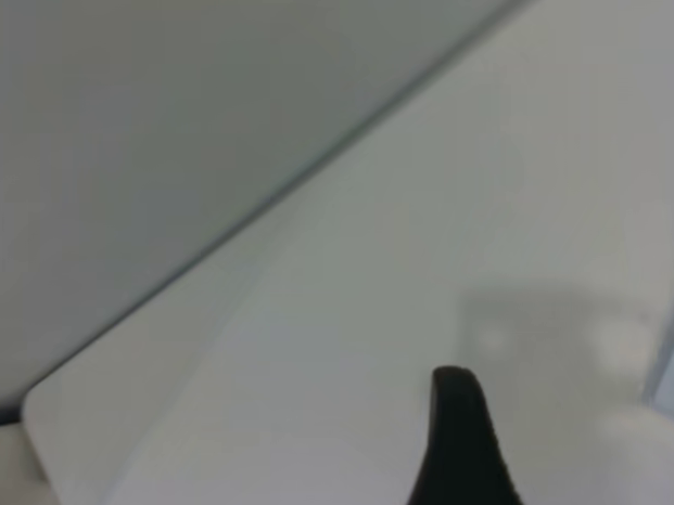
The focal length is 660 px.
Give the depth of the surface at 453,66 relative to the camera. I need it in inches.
It's roughly 23.4 inches from the lens.

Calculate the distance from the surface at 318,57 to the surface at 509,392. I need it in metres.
Around 0.306 metres.

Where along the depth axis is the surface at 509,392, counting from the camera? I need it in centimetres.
Somewhere near 53.1 centimetres.

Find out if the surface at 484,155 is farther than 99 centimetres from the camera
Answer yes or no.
no

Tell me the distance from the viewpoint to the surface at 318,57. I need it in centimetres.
52.2 centimetres from the camera.

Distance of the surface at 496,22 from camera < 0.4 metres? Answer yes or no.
no

